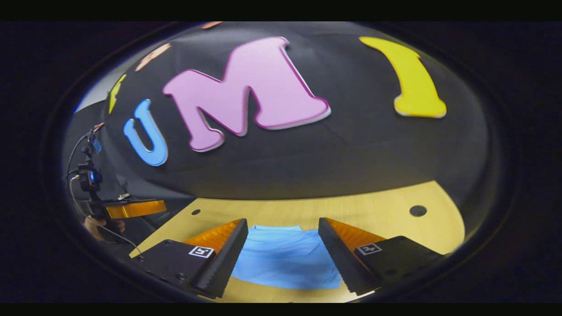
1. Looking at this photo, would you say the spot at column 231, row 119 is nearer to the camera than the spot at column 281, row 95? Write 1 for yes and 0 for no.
0
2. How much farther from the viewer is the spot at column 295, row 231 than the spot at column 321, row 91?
The spot at column 295, row 231 is farther by 115 mm.
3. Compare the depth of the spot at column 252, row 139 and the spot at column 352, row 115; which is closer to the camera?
The spot at column 352, row 115 sits closer.
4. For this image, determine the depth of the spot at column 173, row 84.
About 284 mm.
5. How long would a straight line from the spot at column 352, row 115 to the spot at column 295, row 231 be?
Close to 390 mm.
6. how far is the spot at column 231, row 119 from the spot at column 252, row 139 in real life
They're about 83 mm apart.
